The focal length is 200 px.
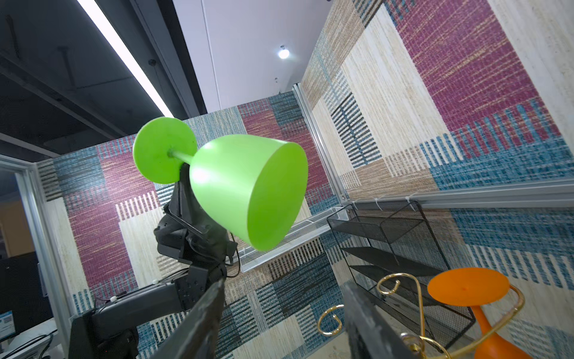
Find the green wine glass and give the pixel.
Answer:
[248,189]

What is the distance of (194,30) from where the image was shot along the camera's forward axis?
1.741 meters

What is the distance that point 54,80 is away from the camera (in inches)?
93.71

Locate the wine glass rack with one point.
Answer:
(421,304)

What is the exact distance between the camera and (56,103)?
198.4 cm

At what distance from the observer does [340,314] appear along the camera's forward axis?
0.837m

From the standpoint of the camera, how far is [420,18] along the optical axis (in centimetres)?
39.3

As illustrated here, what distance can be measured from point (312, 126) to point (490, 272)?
0.768m

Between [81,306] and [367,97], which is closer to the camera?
[367,97]

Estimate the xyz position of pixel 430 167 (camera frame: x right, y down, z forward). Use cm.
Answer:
(35.8, -2.2, 49.4)

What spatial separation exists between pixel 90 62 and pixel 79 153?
2602 mm

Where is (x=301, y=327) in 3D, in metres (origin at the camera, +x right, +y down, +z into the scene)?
(0.070, 0.551, 0.791)

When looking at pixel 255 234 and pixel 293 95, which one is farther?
pixel 293 95

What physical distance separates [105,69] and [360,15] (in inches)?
130.61

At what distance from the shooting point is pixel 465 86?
370mm

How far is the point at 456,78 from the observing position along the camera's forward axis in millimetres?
379

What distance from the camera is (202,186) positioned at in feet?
0.536

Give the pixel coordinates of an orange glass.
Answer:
[468,289]

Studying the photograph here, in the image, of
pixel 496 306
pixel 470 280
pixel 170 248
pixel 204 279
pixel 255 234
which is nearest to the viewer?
pixel 255 234

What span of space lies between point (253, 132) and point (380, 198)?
0.552 m
